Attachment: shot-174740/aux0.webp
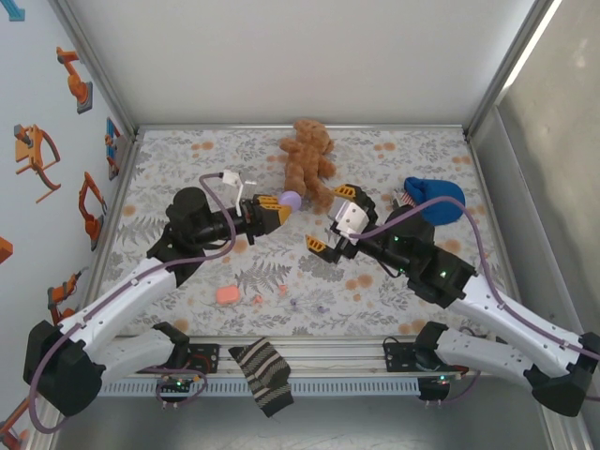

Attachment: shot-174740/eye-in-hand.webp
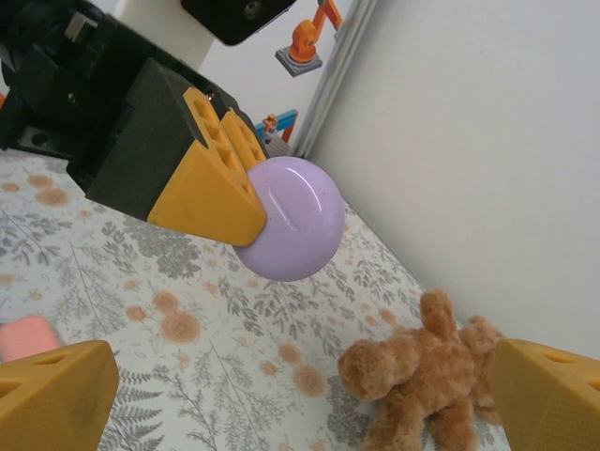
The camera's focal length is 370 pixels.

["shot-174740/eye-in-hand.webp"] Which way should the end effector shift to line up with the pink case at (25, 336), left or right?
left
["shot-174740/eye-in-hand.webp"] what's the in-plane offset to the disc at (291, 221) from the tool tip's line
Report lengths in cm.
left 0.4 centimetres, up 1.1 centimetres
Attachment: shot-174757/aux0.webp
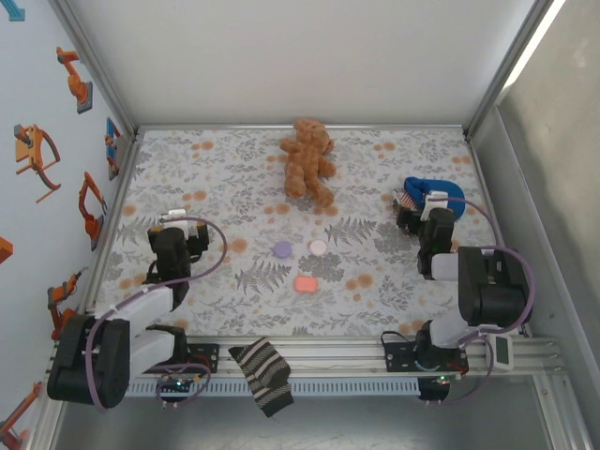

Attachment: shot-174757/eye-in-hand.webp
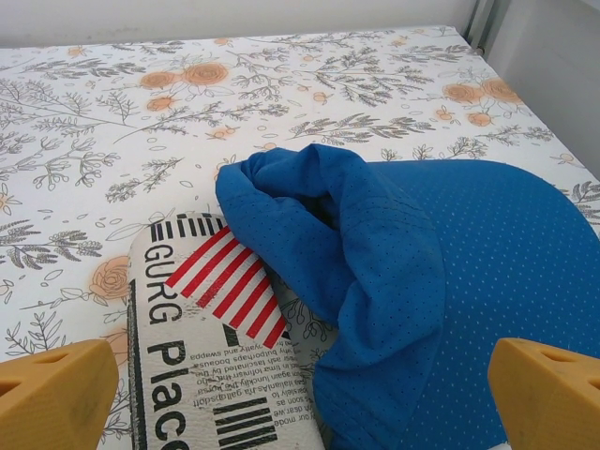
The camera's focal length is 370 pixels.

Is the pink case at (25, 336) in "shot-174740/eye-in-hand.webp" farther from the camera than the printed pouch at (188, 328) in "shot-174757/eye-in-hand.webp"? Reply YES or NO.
YES
